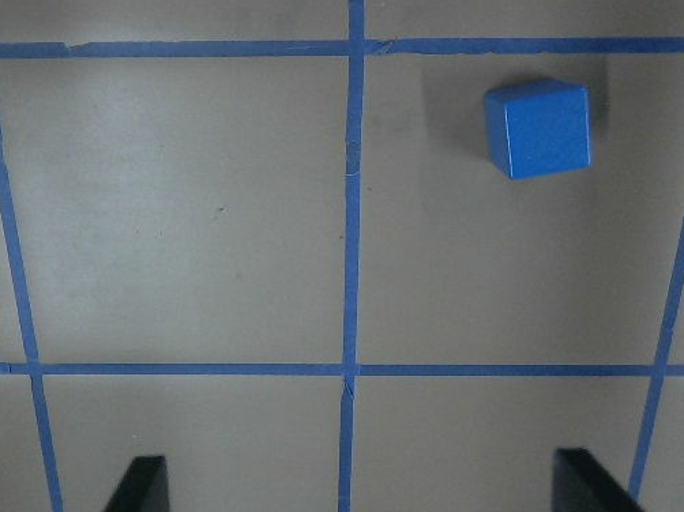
> 20 centimetres — is the spot at (476, 60) closer than that to the camera? Return JSON.
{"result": false}
> 90 centimetres — is the spot at (444, 293) closer than that to the camera? Return JSON.
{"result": true}
> 78 centimetres — is the spot at (626, 330) closer than that to the camera? Return JSON.
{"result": true}
> 80 centimetres — is the spot at (665, 98) closer than that to the camera? Return JSON.
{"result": true}
> 20 centimetres — is the spot at (60, 139) closer than that to the camera? Return JSON.
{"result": false}
